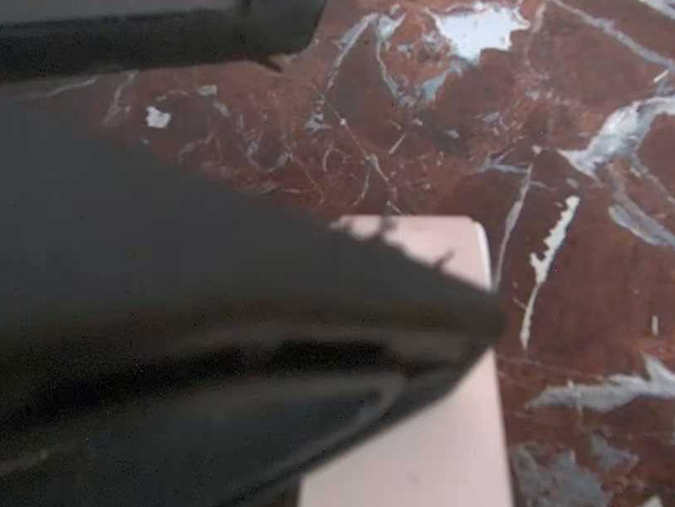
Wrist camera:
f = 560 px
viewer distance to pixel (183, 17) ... 95 millimetres
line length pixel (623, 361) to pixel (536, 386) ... 18 millimetres
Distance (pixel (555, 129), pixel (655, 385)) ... 53 millimetres
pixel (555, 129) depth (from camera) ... 119 millimetres
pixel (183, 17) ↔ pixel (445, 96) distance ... 59 millimetres
